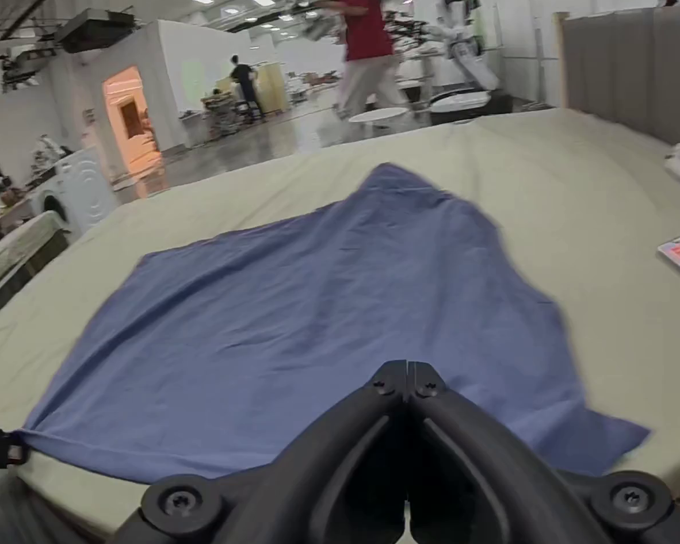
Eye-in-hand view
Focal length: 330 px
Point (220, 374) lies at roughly 34 centimeters from the camera.
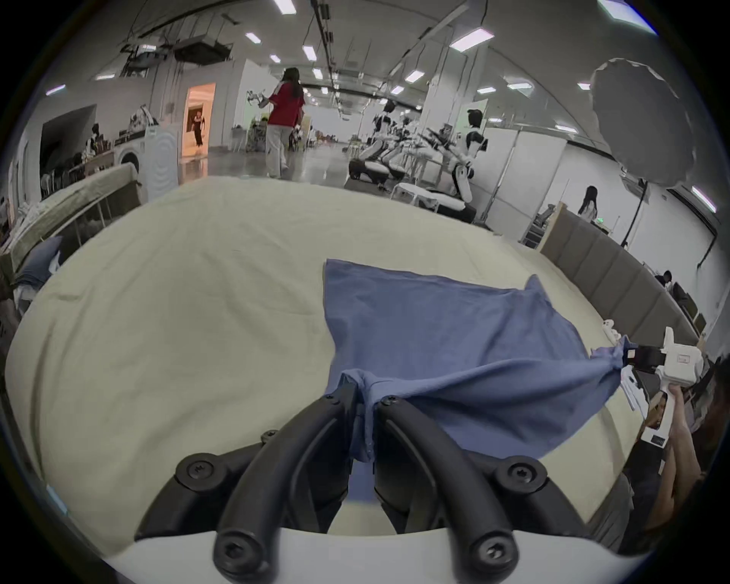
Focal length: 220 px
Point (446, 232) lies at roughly 71 centimeters from the camera.
